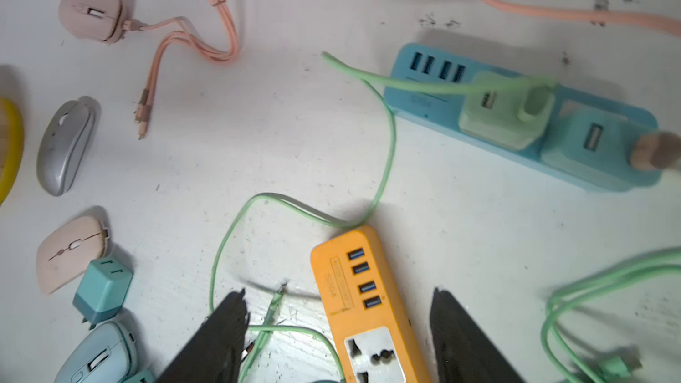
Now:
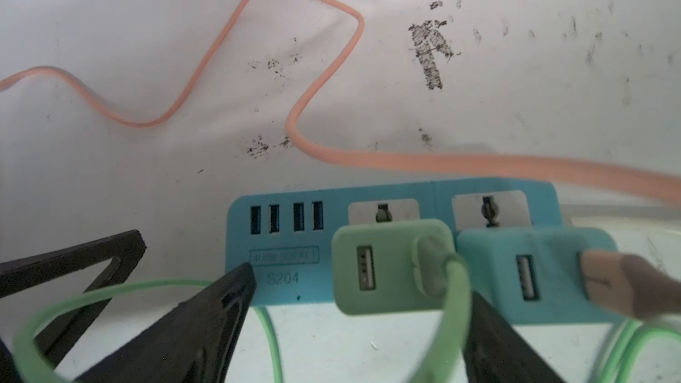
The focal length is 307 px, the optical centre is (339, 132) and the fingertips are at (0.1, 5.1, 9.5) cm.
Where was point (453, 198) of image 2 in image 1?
[566, 100]
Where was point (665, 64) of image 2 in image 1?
out of view
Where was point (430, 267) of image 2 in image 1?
[531, 107]
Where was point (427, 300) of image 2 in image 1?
[519, 123]
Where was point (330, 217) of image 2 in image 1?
[466, 77]
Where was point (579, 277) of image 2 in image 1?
[629, 149]
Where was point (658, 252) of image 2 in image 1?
out of view
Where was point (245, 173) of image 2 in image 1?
[413, 35]
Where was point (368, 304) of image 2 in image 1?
[481, 116]
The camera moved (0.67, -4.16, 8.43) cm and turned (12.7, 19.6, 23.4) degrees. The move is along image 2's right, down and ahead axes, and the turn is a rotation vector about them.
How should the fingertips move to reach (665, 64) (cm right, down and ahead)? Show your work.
In image 1: out of view, so can't triangulate
Depth by eye ≈ 18.3 cm
Right of the camera ≈ 19.5 cm
Down from the camera ≈ -3.8 cm
Offset = (right, down, depth) - fingertips = (19.5, -3.8, 18.3) - (0.1, 5.1, 9.5) = (19.4, -8.9, 8.8) cm
Is that point where the fingertips would close? no
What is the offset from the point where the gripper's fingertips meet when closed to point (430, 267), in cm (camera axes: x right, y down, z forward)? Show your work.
In image 1: (531, 107)
Lens distortion: small, but non-square pixels can throw off triangulation
Depth by eye ≈ 9.1 cm
Right of the camera ≈ 2.7 cm
Down from the camera ≈ 3.7 cm
Offset = (right, down, depth) - fingertips = (2.7, 3.7, 9.1) - (0.1, 5.1, 9.5) = (2.6, -1.4, -0.4) cm
Is that point where the fingertips would close? maybe
